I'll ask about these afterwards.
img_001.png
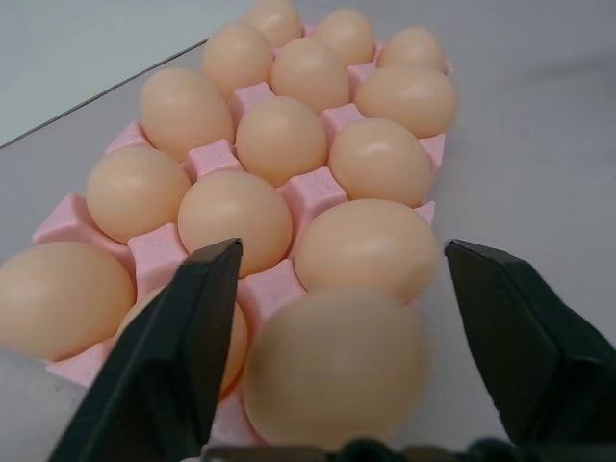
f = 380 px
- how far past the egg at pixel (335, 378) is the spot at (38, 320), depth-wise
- 0.024 metres.
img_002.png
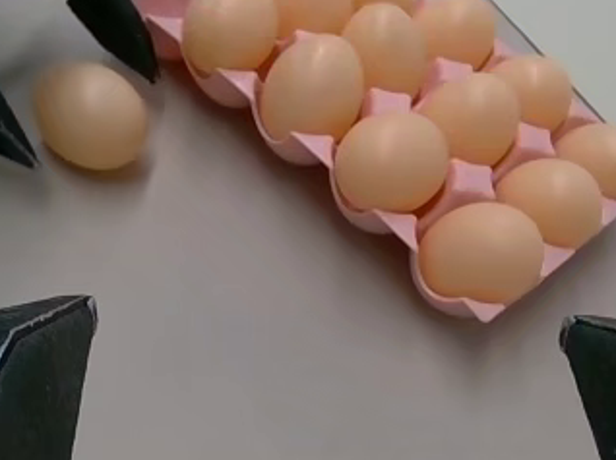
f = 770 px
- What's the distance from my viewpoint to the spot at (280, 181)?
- 0.327 metres.
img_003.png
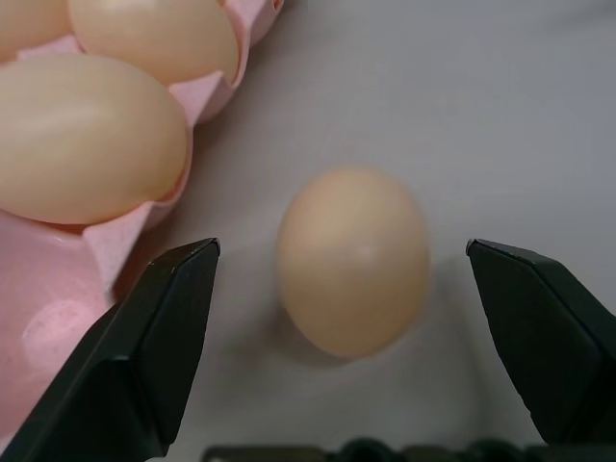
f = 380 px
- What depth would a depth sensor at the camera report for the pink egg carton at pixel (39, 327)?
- 0.092 metres.
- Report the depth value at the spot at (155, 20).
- 0.100 metres.
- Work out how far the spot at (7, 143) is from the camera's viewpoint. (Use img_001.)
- 0.202 metres.
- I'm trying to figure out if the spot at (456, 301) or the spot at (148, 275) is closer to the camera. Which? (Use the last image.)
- The spot at (148, 275).
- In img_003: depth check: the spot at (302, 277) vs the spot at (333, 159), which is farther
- The spot at (333, 159).
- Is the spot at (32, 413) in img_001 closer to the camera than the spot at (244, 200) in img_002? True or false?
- True.
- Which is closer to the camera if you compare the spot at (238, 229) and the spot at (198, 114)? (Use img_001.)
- The spot at (238, 229).
